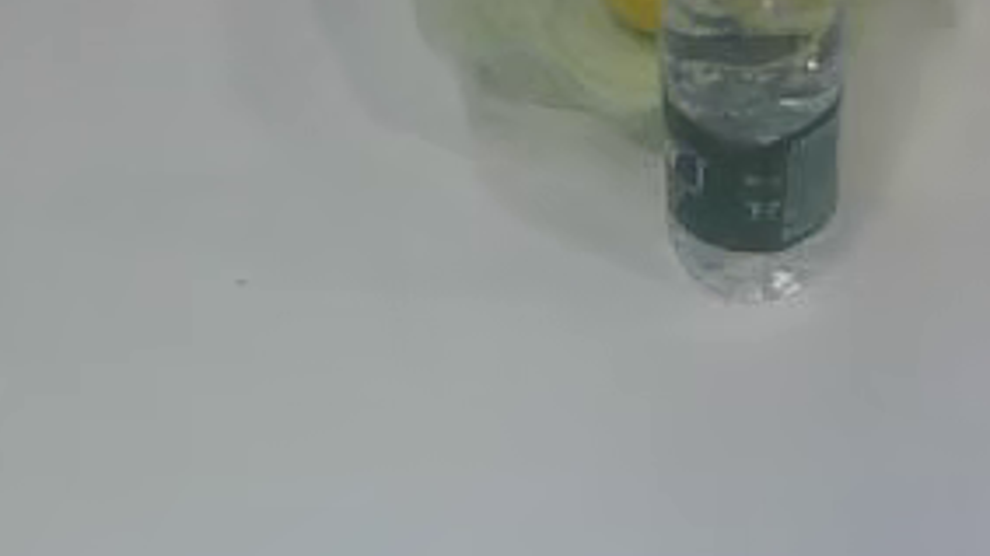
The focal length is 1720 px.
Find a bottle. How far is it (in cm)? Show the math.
Position in the image: (753, 1)
Endpoints: (662, 38), (841, 38)
Size in the image = 841 - 662 = 179 px
Real size ≈ 5.5 cm
Depth = focal length · real size / size in the image = 1720 · 5.5 / 179 = 52.8 cm
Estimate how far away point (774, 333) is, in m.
0.591
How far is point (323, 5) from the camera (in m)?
0.711
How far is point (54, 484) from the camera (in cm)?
55.9
